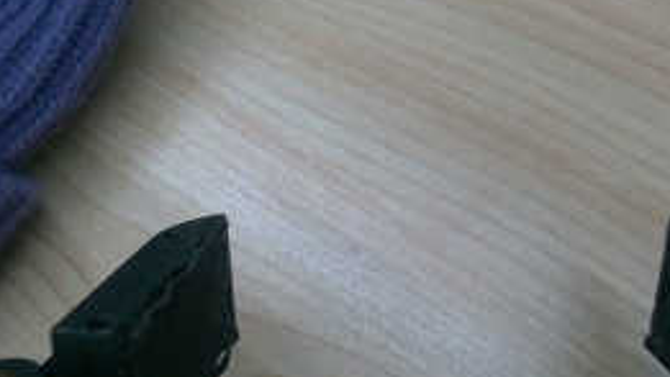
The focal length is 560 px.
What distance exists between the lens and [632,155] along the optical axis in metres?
0.124

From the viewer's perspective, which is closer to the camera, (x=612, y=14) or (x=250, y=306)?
(x=250, y=306)

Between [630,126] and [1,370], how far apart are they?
12.9 centimetres

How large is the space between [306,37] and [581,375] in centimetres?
10.3

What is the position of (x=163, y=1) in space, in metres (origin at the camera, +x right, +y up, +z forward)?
(-0.045, 0.050, 0.157)

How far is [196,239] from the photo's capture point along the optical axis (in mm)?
84

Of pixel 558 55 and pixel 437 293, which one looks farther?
pixel 558 55

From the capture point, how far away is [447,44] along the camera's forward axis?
0.142 meters

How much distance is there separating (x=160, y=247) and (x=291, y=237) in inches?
1.78

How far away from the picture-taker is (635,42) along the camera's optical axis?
13.7 centimetres

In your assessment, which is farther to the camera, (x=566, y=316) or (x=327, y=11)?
(x=327, y=11)

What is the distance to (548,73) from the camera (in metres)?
0.136

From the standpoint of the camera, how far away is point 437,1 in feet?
0.486

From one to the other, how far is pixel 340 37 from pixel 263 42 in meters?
0.020

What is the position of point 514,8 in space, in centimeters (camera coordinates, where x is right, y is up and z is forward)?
(4.8, 4.8, 14.5)

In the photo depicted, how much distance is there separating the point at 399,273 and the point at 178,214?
5.2 centimetres

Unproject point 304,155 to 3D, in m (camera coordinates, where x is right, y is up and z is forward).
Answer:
(-0.007, 0.008, 0.132)

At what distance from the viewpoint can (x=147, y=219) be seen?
130 millimetres

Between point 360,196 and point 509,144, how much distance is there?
0.037 m

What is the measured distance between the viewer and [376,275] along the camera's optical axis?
11.9cm

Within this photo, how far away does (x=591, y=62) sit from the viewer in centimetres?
13.6
